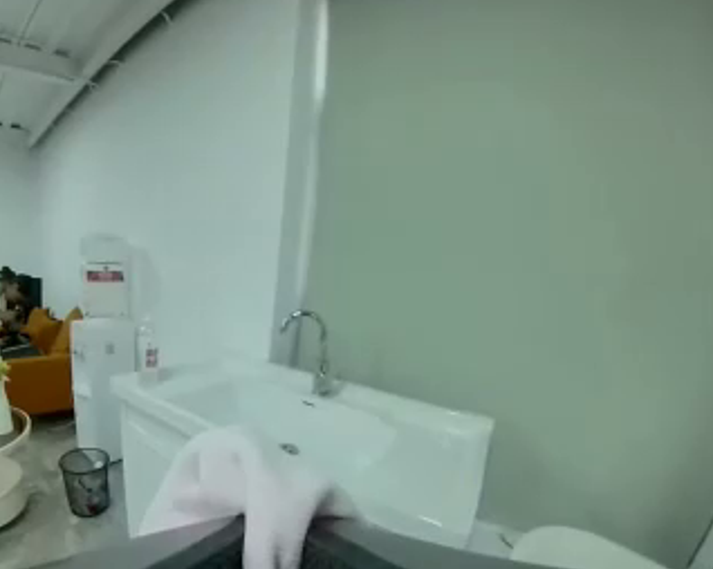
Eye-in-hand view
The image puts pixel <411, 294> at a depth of 3.9 ft.
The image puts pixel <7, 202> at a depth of 9.0 ft.
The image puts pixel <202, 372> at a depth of 3.6 ft.
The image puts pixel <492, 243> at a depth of 3.6 ft.
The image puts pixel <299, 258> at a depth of 4.4 ft.
